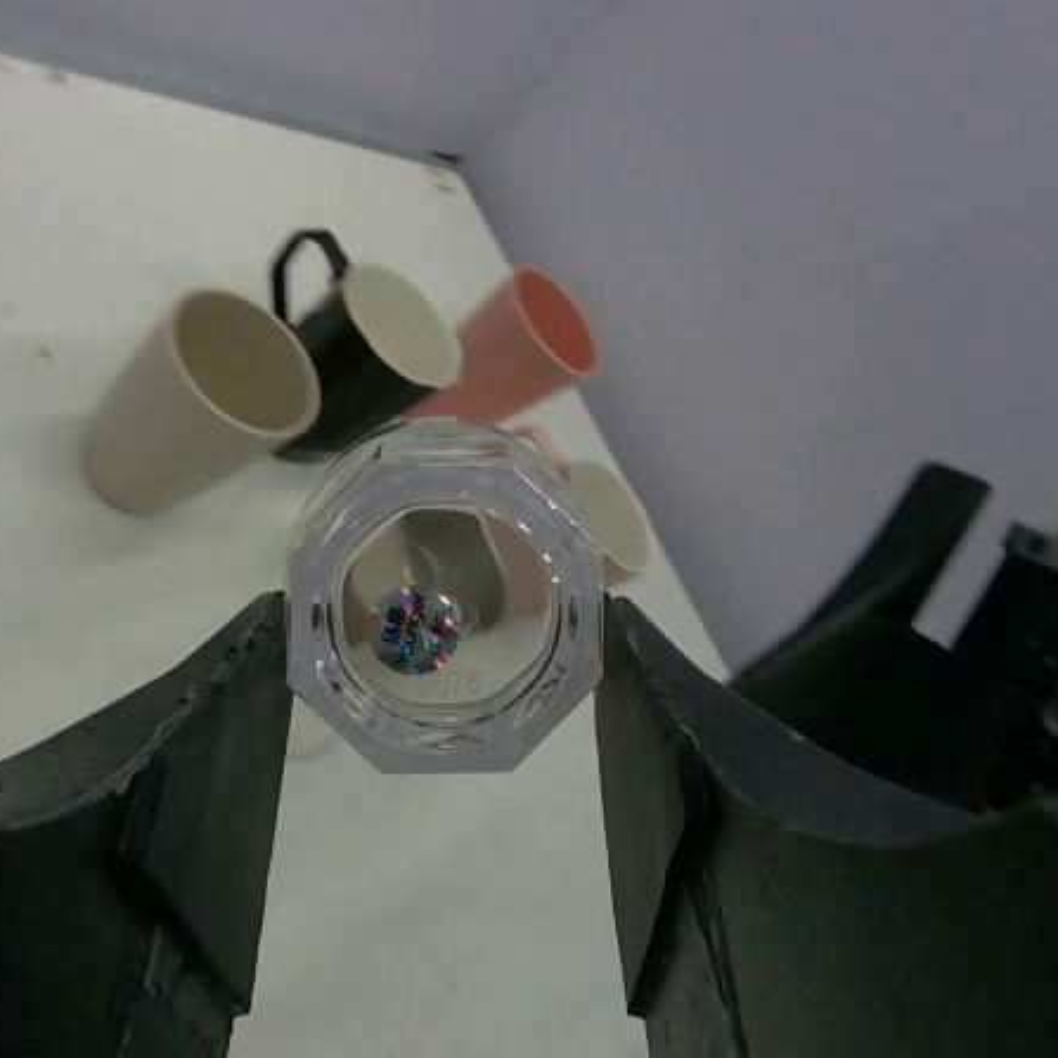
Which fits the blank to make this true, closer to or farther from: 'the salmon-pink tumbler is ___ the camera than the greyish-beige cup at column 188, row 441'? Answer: farther from
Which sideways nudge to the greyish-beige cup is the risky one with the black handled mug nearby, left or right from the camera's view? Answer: right
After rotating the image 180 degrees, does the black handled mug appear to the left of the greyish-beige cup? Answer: yes
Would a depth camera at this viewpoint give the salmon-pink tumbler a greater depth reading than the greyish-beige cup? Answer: yes
